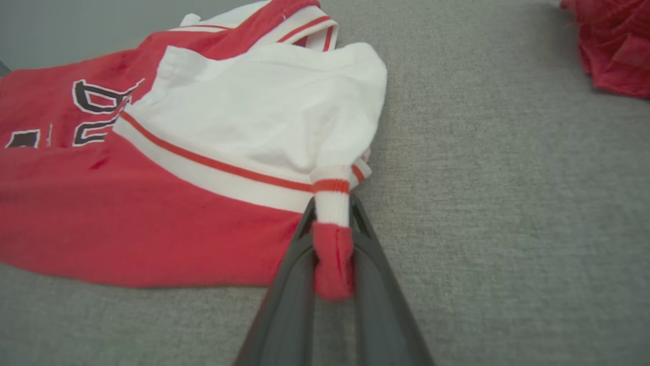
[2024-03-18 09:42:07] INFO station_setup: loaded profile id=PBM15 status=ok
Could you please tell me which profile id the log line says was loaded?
PBM15

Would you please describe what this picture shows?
A dark two-fingered gripper is pinching part of a red and white garment with dark, white-outlined lettering, which lies on a grey surface with a crumpled red item in the top right corner.

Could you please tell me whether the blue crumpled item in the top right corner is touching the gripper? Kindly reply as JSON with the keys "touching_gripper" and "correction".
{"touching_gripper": false, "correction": "The crumpled item in the top right corner is red, not blue."}

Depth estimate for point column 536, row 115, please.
0.116 m.

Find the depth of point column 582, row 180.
Maybe 0.095 m.

